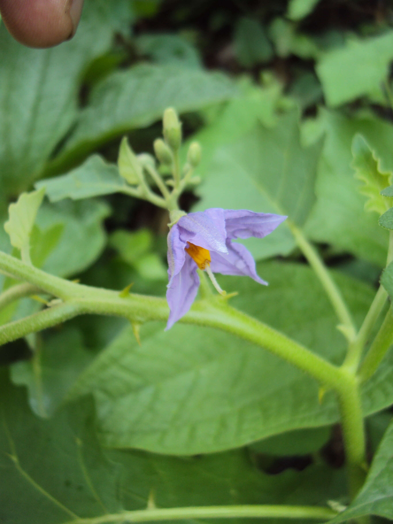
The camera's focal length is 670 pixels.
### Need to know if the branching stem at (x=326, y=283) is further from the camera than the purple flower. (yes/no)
Yes.

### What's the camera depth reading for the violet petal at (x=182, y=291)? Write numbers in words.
Thirteen centimetres.

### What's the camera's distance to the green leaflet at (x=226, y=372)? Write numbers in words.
Seventeen centimetres.

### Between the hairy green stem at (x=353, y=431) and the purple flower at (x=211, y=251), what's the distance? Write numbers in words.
Five centimetres.

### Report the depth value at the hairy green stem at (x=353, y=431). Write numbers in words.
Fifteen centimetres.

